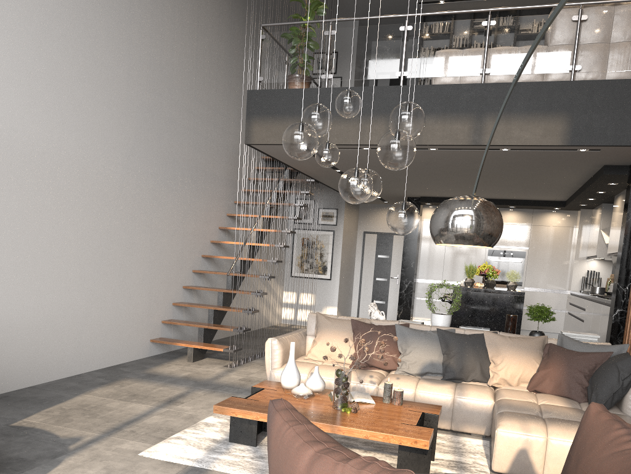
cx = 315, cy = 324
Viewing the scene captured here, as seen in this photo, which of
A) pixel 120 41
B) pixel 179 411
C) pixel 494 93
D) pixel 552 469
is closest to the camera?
pixel 552 469

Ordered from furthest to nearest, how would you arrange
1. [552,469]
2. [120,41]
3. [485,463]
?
1. [120,41]
2. [485,463]
3. [552,469]

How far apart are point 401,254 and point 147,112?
6.52m

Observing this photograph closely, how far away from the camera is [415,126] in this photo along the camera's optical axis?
11.3ft

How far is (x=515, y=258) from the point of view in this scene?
988 centimetres

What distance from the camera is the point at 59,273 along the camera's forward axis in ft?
17.5

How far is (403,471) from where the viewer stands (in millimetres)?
1342

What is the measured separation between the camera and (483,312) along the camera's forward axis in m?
7.13

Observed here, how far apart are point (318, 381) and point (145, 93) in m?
4.34

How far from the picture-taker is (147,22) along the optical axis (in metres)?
6.20

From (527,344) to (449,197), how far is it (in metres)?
5.44

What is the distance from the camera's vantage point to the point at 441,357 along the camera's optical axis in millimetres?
5024

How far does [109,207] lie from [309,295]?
559 cm

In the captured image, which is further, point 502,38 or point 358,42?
point 358,42

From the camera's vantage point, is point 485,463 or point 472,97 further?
point 472,97

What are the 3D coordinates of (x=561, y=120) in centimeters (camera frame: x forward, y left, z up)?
(522, -238, 197)

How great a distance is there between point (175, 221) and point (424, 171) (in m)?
3.39

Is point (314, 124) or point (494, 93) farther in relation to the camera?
point (494, 93)

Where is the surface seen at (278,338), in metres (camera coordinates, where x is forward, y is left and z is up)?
(5.13, 0.35, -0.13)

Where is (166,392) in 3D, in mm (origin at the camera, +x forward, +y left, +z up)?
(5240, 1452, -658)

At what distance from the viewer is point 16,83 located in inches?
183

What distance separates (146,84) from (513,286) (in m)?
5.18

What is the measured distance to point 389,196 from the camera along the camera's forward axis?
10185 millimetres
